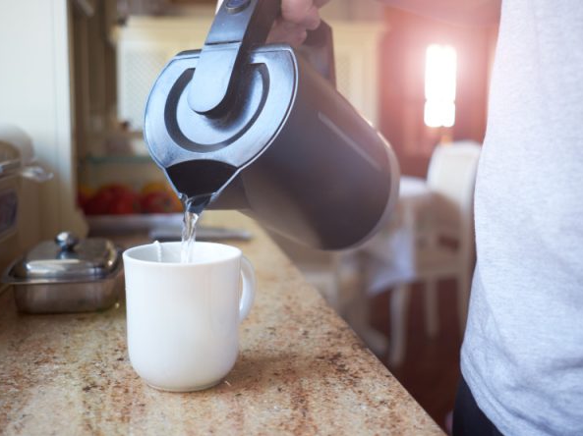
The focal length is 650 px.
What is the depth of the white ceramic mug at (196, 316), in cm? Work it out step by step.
Endpoints: (180, 242), (180, 392)
True size ~ 12.9 cm
Apparent size = 392 - 242 = 150 px
Distance = focal length * true size / apparent size = 650 * 12.9 / 150 = 55.9 cm
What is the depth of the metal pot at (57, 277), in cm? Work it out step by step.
Endpoints: (5, 273), (122, 272)
True size ~ 14.6 cm
Apparent size = sqrt((122 - 5)**2 + (273 - 272)**2) = 117 px
Distance = focal length * true size / apparent size = 650 * 14.6 / 117 = 81.1 cm
